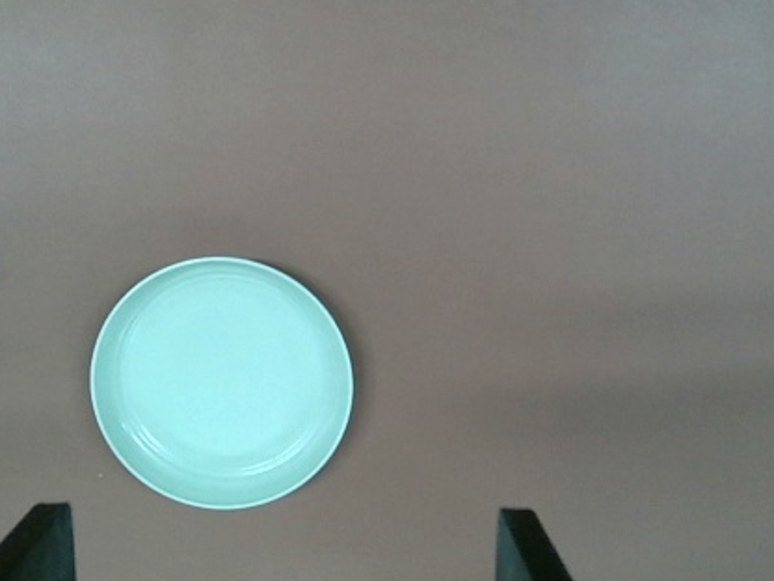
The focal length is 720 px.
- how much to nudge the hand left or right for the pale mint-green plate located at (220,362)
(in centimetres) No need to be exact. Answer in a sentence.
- To be in line with the pale mint-green plate located at (220,362), the fingertips should slide 8 centimetres left.
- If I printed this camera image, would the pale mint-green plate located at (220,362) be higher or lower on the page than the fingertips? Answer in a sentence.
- In the camera image, the pale mint-green plate located at (220,362) appears higher than the fingertips.
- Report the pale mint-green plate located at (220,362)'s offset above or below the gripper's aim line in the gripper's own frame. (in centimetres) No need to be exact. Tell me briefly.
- Move the gripper 6 centimetres down.
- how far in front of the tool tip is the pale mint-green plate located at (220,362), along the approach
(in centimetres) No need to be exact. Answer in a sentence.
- The approach depth from the fingertips to the pale mint-green plate located at (220,362) is about 40 centimetres.
